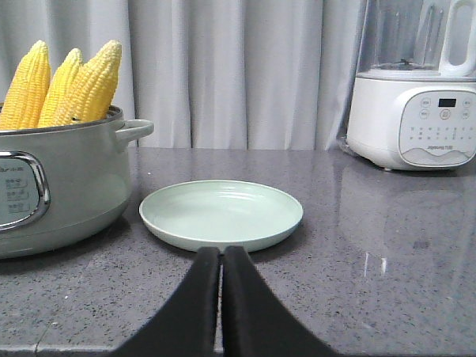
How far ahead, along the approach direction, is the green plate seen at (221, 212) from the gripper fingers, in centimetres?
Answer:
It's 35.3 centimetres.
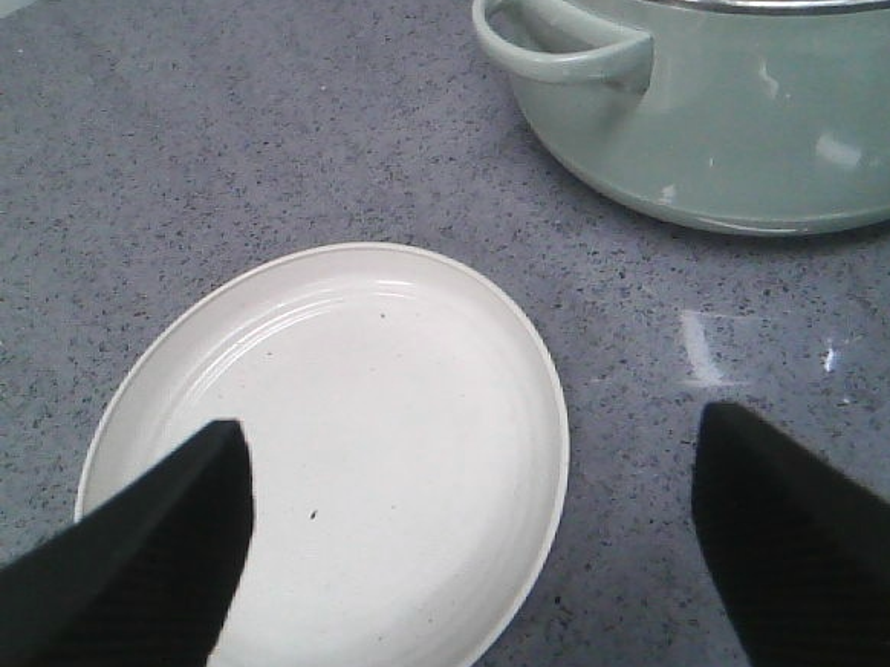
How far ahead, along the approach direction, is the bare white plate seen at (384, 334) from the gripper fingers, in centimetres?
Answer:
It's 20.8 centimetres.
